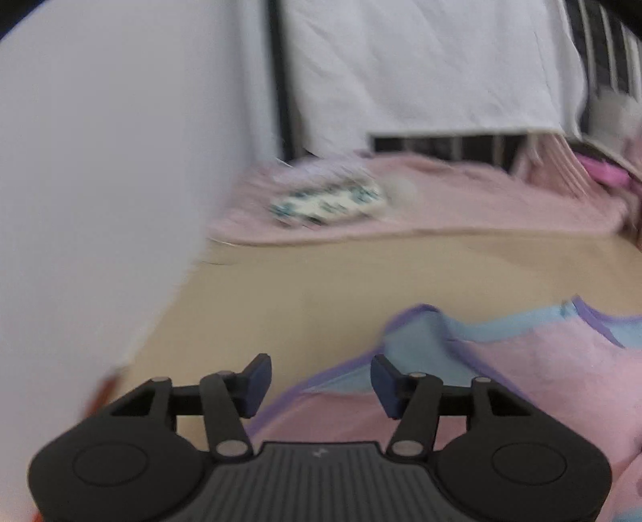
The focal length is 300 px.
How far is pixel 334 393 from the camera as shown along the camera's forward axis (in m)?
0.208

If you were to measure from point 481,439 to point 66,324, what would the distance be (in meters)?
0.282

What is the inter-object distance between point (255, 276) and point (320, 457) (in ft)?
1.073

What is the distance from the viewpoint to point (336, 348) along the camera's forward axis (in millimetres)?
251

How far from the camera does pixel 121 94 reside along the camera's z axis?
222 millimetres

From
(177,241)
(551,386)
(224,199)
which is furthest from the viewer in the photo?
(224,199)

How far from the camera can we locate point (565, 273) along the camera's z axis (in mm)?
309

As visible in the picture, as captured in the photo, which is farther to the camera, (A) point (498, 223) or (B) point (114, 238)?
(A) point (498, 223)

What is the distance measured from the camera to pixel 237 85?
573 mm

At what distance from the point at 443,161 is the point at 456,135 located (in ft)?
0.270

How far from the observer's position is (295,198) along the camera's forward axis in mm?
447

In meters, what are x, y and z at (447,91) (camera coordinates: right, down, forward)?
(0.296, -0.461, 0.528)

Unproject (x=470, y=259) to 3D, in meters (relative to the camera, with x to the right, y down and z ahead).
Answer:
(0.199, -0.041, 0.357)

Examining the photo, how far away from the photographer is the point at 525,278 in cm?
31.2

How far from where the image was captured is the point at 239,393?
3.71 inches

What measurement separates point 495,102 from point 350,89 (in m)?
0.347

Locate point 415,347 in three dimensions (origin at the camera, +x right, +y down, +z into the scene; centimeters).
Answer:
(8.0, 4.7, 23.6)

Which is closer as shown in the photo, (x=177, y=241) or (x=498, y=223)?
(x=177, y=241)

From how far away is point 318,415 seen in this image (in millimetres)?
193

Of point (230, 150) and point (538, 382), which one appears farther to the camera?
point (230, 150)

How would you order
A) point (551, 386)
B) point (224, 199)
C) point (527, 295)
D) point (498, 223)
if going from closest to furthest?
1. point (551, 386)
2. point (527, 295)
3. point (498, 223)
4. point (224, 199)

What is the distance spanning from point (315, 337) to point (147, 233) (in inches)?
9.15

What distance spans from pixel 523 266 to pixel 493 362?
0.667 feet
